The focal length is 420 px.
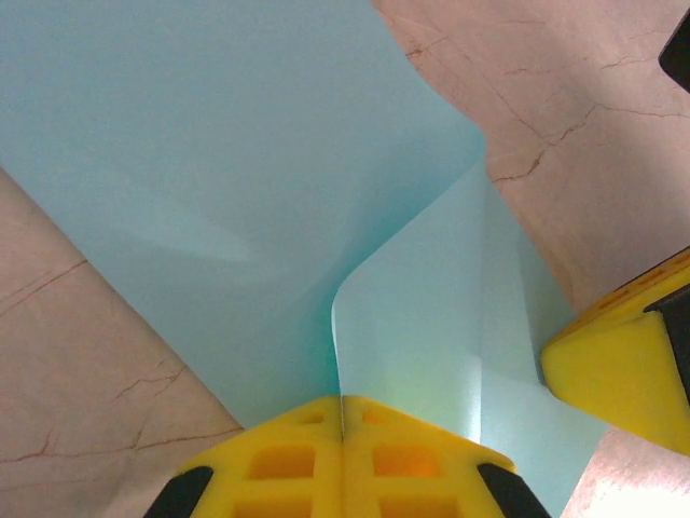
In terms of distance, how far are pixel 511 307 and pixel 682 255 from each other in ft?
0.191

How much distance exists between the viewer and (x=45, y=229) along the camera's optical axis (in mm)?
79

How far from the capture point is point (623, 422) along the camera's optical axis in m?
0.108

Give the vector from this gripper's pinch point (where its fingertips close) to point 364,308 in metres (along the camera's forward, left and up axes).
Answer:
(0.012, -0.006, 0.023)

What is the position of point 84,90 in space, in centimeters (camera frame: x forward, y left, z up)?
(8.4, 5.1, 3.4)

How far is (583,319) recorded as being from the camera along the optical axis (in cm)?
13.0

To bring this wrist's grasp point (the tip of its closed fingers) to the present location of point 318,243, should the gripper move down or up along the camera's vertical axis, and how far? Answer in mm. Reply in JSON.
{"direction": "up", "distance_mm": 39}

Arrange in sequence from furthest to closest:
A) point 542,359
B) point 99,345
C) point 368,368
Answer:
point 542,359, point 368,368, point 99,345

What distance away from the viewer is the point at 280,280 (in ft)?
0.319

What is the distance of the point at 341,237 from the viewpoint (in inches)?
4.13

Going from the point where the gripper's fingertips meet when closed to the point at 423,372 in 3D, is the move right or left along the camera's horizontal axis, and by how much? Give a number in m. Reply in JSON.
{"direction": "right", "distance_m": 0.021}

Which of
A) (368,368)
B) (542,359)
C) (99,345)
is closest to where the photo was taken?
(99,345)

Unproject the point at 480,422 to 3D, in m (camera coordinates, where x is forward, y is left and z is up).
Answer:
(0.118, -0.039, -0.045)

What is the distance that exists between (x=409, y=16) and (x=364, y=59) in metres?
0.023

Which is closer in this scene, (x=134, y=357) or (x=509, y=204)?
(x=134, y=357)

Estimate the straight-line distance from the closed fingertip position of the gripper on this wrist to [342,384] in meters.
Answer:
0.009

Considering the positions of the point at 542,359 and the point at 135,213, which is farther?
the point at 542,359

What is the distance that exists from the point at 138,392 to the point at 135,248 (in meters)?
0.028

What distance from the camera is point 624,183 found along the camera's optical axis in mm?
162

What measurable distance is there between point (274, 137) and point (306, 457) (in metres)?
0.070

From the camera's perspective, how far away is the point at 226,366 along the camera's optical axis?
90mm

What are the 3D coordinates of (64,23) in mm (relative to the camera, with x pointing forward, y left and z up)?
(83, 55, 47)

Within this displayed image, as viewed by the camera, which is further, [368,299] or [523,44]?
[523,44]

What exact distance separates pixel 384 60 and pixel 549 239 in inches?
3.07

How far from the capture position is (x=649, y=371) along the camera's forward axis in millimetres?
100

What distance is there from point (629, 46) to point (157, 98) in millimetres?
187

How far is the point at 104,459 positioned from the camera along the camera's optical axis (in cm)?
7.9
